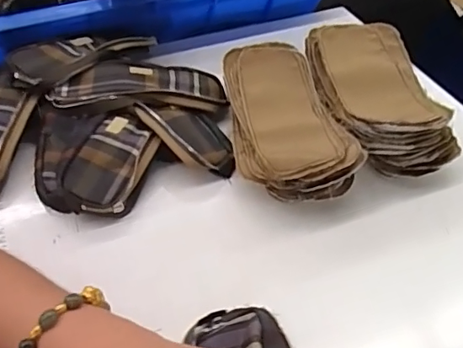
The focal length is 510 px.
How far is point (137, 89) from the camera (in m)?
0.525
